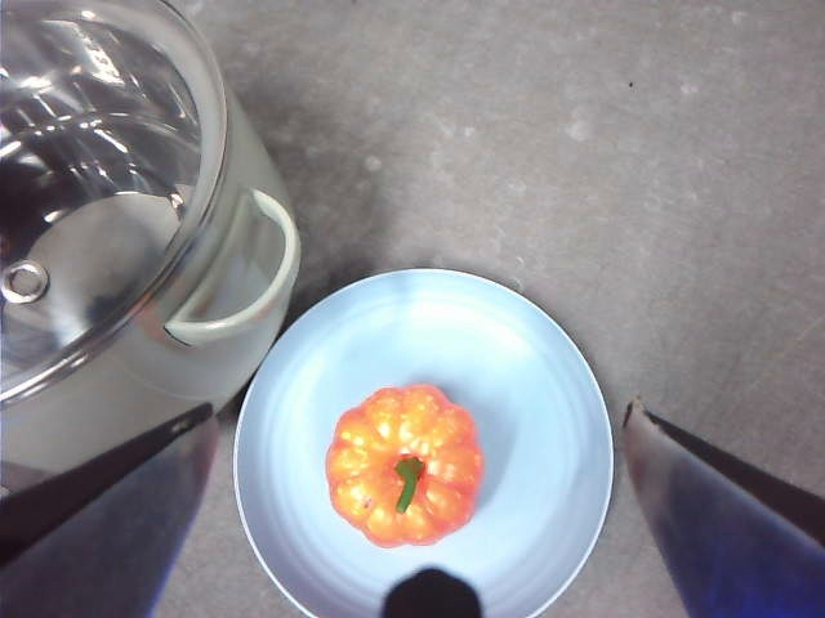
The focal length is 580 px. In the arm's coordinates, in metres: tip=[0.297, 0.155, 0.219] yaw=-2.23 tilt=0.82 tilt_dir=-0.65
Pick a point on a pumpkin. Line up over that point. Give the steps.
Pumpkin: at (402, 465)
Going straight down, the gripper lands at: (423, 504)
Error right in the picture: about -0.009 m
Error up in the picture: about 0.017 m
Picture right, in the arm's axes = (cos(yaw), sin(yaw)) = (cos(-2.23), sin(-2.23)) = (-0.612, -0.790)
Picture up, in the arm's axes = (-sin(yaw), cos(yaw)) = (0.790, -0.612)
Move = error right * picture right + error up * picture up = -0.009 * (-0.612, -0.790) + 0.017 * (0.790, -0.612) = (0.019, -0.003) m
Target = tip + move = (0.297, 0.155) + (0.019, -0.003) = (0.316, 0.152) m
Distance to move = sqrt(0.019^2 + (-0.003)^2) = 0.019 m
Lined up to begin with (within 0.02 m)? 0.019 < 0.02, so yes
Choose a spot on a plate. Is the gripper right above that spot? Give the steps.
Plate: at (516, 362)
Going straight down, the gripper lands at: (423, 504)
Error right in the picture: about 0.055 m
Error up in the picture: about 0.086 m
Picture right, in the arm's axes = (cos(yaw), sin(yaw)) = (cos(-2.23), sin(-2.23)) = (-0.612, -0.790)
Picture up, in the arm's axes = (-sin(yaw), cos(yaw)) = (0.790, -0.612)
Move = error right * picture right + error up * picture up = 0.055 * (-0.612, -0.790) + 0.086 * (0.790, -0.612) = (0.034, -0.096) m
Target = tip + move = (0.297, 0.155) + (0.034, -0.096) = (0.331, 0.059) m
Distance to move = sqrt(0.034^2 + (-0.096)^2) = 0.102 m
Lined up (within 0.02 m)? 0.102 >= 0.02, so no
